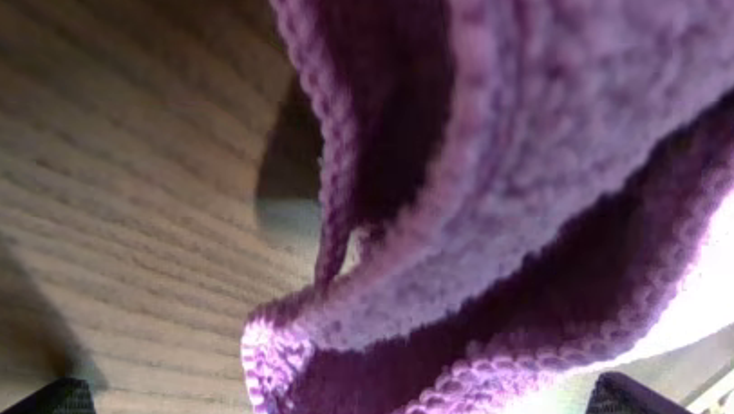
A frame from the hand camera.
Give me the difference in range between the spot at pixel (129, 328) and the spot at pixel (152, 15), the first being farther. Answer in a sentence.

Depth-wise, the spot at pixel (129, 328) exceeds the spot at pixel (152, 15) by 0.033 meters.

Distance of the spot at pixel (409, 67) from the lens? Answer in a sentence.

The spot at pixel (409, 67) lies at roughly 0.062 meters from the camera.

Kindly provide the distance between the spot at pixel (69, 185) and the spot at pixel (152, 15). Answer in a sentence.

Measured in 3D, the distance from the spot at pixel (69, 185) to the spot at pixel (152, 15) is 0.024 meters.

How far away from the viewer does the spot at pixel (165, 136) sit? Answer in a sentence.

The depth of the spot at pixel (165, 136) is 0.071 meters.

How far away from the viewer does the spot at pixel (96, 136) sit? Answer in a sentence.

As far as I can tell, the spot at pixel (96, 136) is 0.066 meters from the camera.

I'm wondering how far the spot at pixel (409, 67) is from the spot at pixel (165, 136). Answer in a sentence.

A straight line from the spot at pixel (165, 136) to the spot at pixel (409, 67) would be 0.031 meters long.

